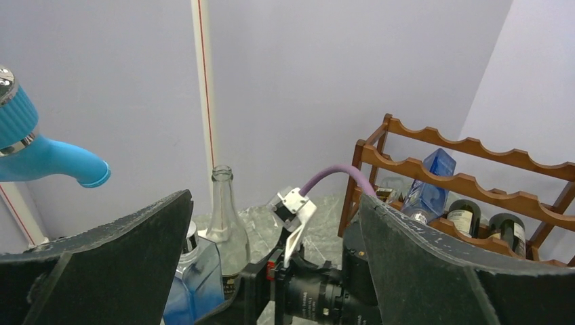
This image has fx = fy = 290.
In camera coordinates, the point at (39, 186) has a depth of 645 millimetres.
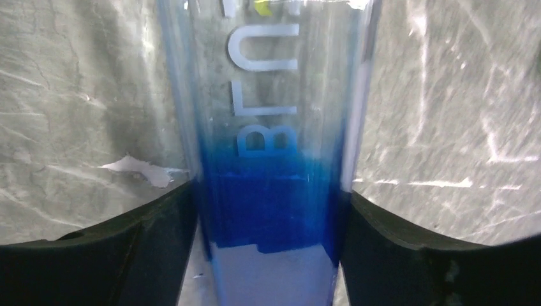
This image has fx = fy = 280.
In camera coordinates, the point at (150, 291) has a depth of 90 millimetres.
